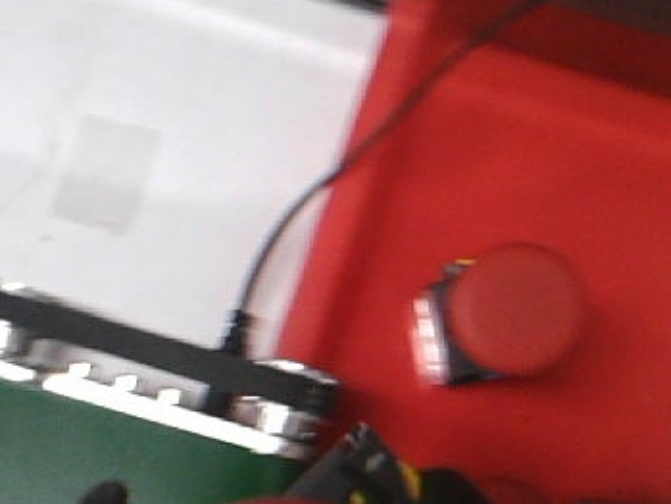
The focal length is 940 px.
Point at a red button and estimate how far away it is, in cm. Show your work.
Pixel: (514, 304)
Edges: (470, 356), (566, 260)
Size in the image = sqrt((566 - 470)^2 + (356 - 260)^2) = 136 px
Actual size ≈ 3.8 cm
Depth = focal length * actual size / size in the image = 940 * 3.8 / 136 = 26.3 cm
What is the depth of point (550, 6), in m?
0.319
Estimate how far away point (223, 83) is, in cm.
35.3
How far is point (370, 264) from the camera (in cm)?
34.0
